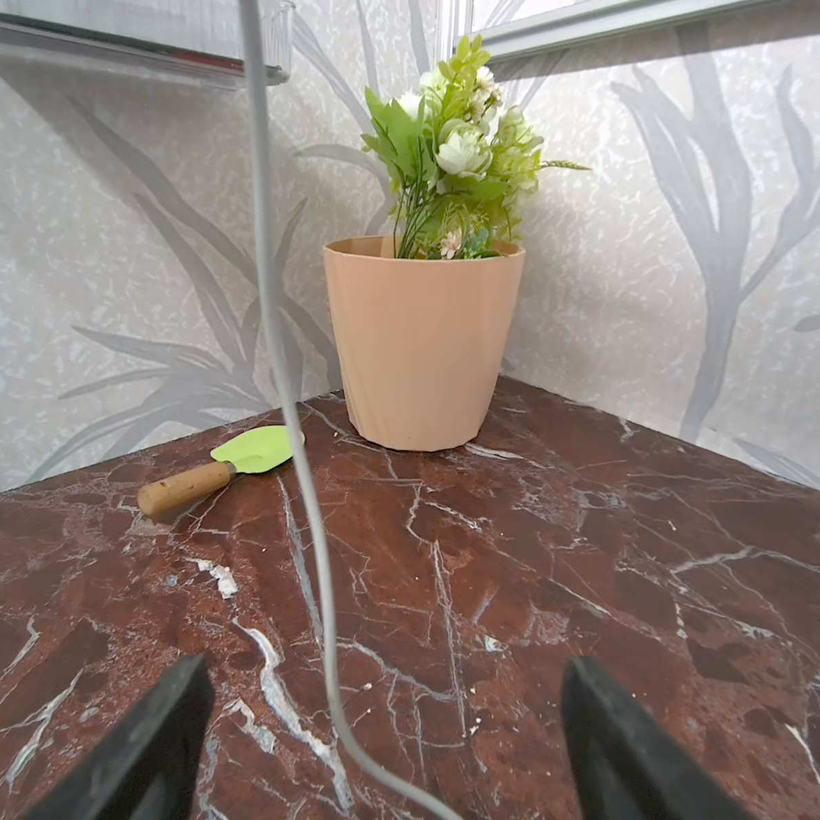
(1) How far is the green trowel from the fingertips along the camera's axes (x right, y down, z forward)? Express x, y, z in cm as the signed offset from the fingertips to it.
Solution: (-13.5, -0.3, 32.8)
